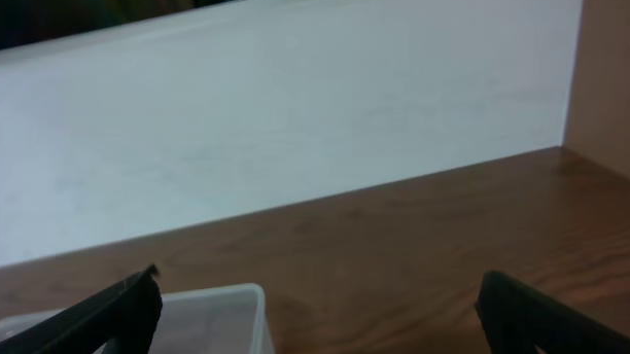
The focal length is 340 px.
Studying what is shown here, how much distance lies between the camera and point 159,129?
57.3 cm

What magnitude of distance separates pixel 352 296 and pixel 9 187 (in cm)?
62.6

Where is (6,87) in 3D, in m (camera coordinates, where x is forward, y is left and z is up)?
(0.524, 0.486, 0.141)

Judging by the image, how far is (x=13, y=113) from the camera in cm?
53.9

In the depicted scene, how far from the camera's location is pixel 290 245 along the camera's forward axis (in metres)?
0.551

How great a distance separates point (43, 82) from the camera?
1.723ft

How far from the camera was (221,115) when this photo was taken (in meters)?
0.575

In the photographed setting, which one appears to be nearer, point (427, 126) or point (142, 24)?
point (142, 24)

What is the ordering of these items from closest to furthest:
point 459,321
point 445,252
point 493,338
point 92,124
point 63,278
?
point 493,338, point 459,321, point 445,252, point 92,124, point 63,278

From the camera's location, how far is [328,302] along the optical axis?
429 millimetres

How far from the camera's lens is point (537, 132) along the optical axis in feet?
2.144

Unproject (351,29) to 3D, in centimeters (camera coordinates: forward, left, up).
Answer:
(54.4, -6.0, 24.2)

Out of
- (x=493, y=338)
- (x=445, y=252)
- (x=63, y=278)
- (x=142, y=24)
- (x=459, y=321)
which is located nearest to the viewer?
(x=493, y=338)

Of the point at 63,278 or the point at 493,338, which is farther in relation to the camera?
the point at 63,278

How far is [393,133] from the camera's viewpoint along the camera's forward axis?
62.5cm

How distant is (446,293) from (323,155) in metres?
0.323

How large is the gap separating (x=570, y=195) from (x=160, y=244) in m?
0.716

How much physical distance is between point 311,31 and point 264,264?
1.249ft

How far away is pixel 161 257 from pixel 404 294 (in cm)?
42.2

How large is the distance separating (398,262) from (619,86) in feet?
1.523

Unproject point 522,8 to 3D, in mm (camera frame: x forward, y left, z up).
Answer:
(557, -351, 284)

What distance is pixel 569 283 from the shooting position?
381 millimetres
